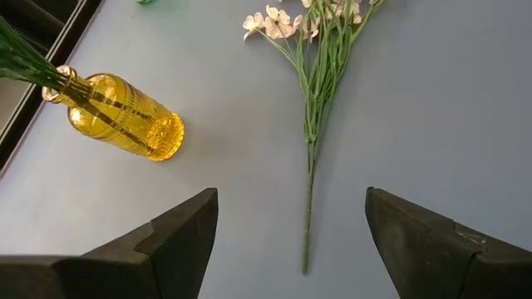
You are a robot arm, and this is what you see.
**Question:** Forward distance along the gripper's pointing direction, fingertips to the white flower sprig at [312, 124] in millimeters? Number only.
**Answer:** 150

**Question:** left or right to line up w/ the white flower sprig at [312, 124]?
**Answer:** right

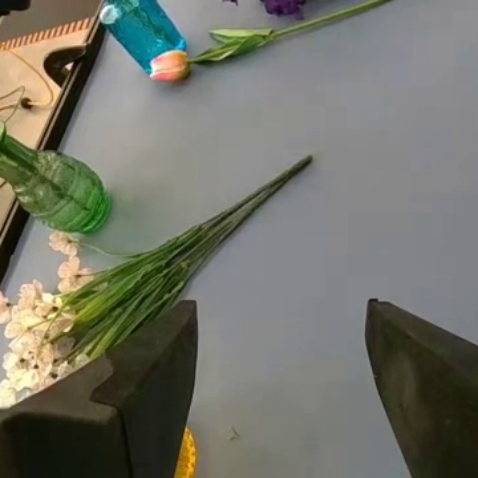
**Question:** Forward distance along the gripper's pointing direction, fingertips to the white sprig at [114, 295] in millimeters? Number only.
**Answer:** 239

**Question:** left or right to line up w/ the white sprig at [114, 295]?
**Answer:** left

